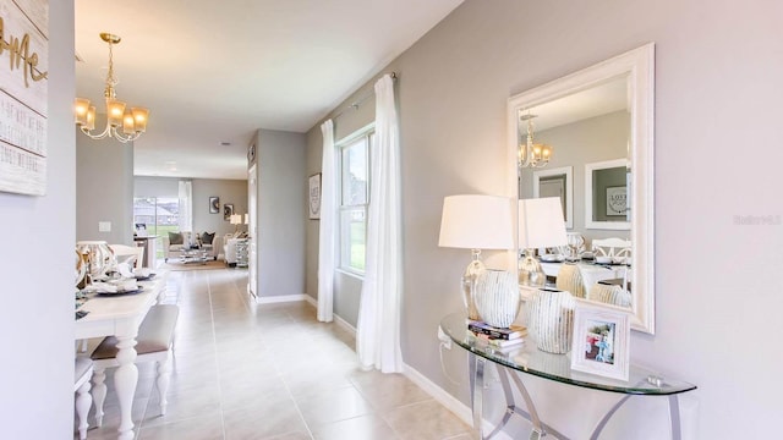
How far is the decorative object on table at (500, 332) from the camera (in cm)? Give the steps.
Endpoints: (467, 327), (526, 334)
Actual size ≈ 24.8 cm
Size in pixels = √((526 − 467)² + (334 − 327)²) = 59 px
Focal length ≈ 400 px
Depth = focal length × actual size / size in pixels = 400 × 24.8 / 59 = 168.1 cm
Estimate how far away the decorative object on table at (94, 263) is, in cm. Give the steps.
Endpoints: (91, 241), (104, 277)
Actual size ≈ 28.7 cm
Size in pixels = √((104 − 91)² + (277 − 241)²) = 38 px
Depth = focal length × actual size / size in pixels = 400 × 28.7 / 38 = 302.1 cm
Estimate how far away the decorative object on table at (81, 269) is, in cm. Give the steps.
Endpoints: (80, 249), (80, 288)
Actual size ≈ 25.1 cm
Size in pixels = 288 − 249 = 39 px
Depth = focal length × actual size / size in pixels = 400 × 25.1 / 39 = 257.4 cm
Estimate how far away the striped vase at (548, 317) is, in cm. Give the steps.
Endpoints: (550, 288), (551, 353)
Actual size ≈ 24.7 cm
Size in pixels = √((551 − 550)² + (353 − 288)²) = 65 px
Depth = focal length × actual size / size in pixels = 400 × 24.7 / 65 = 152.0 cm
